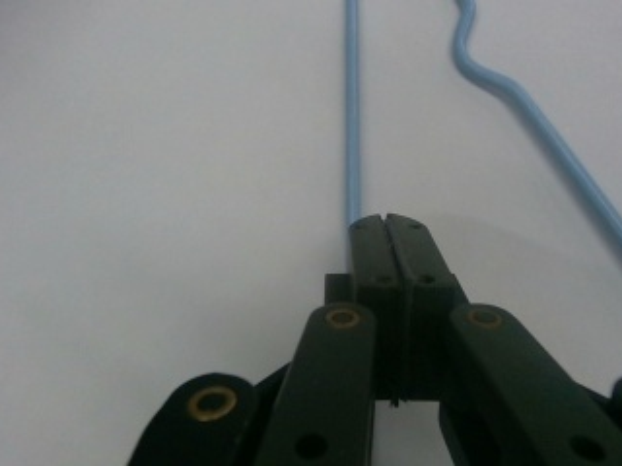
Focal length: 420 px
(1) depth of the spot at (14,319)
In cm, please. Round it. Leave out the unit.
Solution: 14
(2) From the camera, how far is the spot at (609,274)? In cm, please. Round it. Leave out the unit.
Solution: 10
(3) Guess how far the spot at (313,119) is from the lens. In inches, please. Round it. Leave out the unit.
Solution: 5
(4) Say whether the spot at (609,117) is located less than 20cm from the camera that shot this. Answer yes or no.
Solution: yes
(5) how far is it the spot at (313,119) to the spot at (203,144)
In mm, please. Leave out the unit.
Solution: 38
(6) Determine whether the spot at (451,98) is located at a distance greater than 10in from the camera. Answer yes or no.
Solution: no
